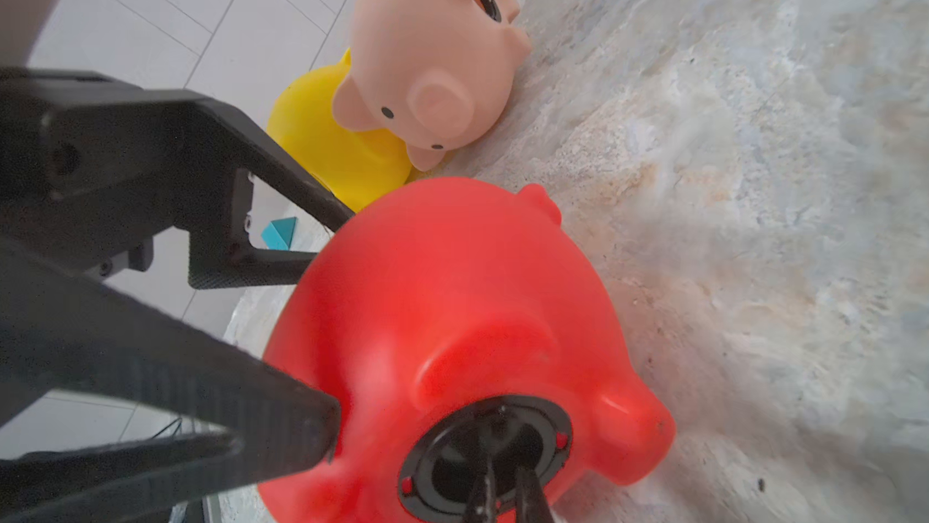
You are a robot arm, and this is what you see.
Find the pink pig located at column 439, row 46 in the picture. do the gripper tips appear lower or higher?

In the picture, the gripper tips appear lower than the pink pig located at column 439, row 46.

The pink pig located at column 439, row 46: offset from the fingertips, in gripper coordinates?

Go 3.8 cm left, 10.1 cm up and 17.0 cm forward.

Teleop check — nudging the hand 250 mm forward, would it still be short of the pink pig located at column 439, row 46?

no

